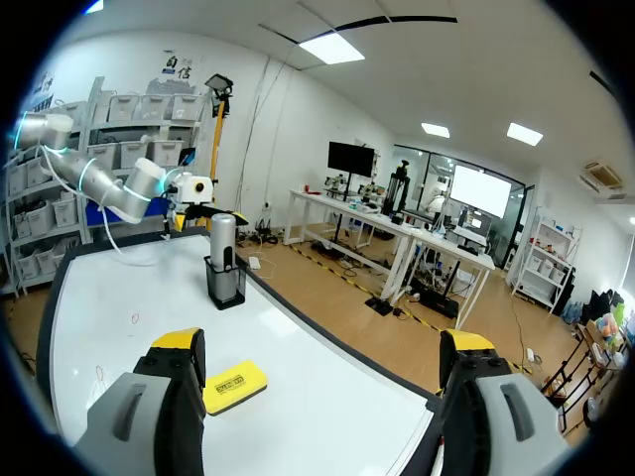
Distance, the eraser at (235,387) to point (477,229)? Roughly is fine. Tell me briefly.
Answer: ~2.20 metres
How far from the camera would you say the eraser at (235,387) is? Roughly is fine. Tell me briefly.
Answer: The depth is 0.22 metres.
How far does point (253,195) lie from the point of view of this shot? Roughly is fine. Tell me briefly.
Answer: I'd estimate 2.79 metres.
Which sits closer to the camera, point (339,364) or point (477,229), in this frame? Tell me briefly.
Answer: Point (339,364) is nearer the lens.
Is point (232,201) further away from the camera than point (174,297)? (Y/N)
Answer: Y
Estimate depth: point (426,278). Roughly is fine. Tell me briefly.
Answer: 2.56 metres from the camera.
